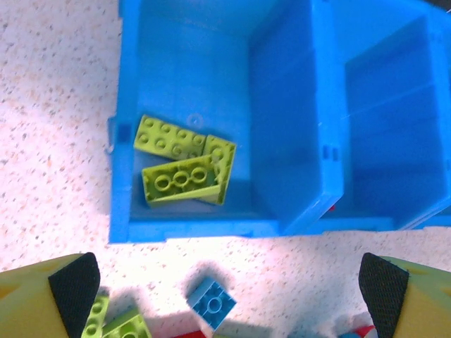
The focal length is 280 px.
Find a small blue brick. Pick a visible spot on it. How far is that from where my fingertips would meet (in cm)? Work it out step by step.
Where the fingertips would meet: at (229, 269), depth ~ 9.3 cm
Small blue brick: at (211, 303), depth ~ 25.4 cm
Forward = object depth - fingertip depth = 25.4 - 9.3 = 16.1 cm
Right of the fingertips ~ -1.4 cm
Down from the fingertips ~ 9.1 cm
Distance = sqrt(forward**2 + right**2 + down**2) = sqrt(16.1**2 + (-1.4)**2 + 9.1**2) = 18.5 cm
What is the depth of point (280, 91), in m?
0.25
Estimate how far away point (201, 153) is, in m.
0.27
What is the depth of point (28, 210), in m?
0.22
